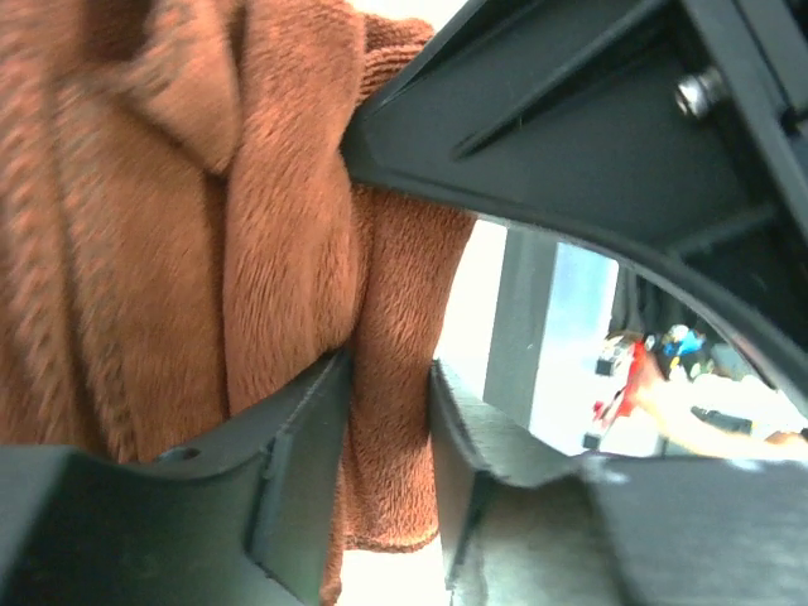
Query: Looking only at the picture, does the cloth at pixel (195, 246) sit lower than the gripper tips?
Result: No.
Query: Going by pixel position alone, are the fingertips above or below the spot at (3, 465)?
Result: The fingertips appear above the spot at (3, 465) in the picture.
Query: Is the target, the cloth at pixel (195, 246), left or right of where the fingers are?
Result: Easy: left.
